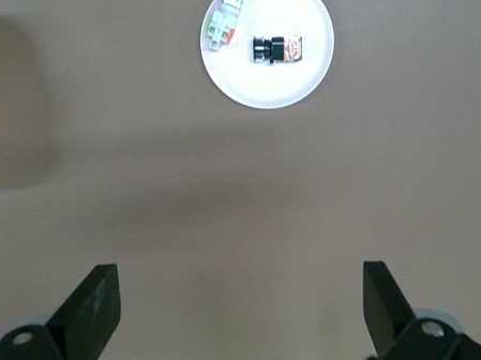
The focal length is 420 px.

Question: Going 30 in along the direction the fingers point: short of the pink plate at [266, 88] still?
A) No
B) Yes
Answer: A)

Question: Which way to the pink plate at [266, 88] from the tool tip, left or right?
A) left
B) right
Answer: B)

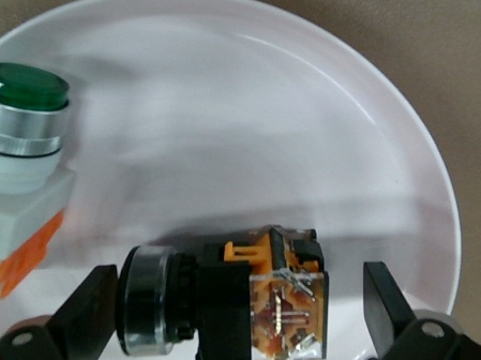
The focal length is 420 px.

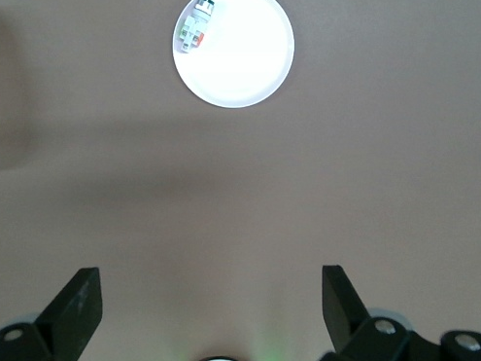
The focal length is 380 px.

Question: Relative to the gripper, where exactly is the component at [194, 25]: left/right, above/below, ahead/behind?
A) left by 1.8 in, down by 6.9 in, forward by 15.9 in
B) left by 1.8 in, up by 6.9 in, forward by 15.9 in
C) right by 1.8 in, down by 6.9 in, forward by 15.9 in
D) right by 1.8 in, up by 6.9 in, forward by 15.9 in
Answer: B)

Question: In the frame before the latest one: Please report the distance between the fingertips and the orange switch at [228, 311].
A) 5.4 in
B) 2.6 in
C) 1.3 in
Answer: C)

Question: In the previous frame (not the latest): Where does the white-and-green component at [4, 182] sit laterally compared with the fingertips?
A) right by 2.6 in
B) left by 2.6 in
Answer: B)

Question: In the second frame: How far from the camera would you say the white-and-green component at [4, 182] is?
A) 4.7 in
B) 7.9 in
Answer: A)

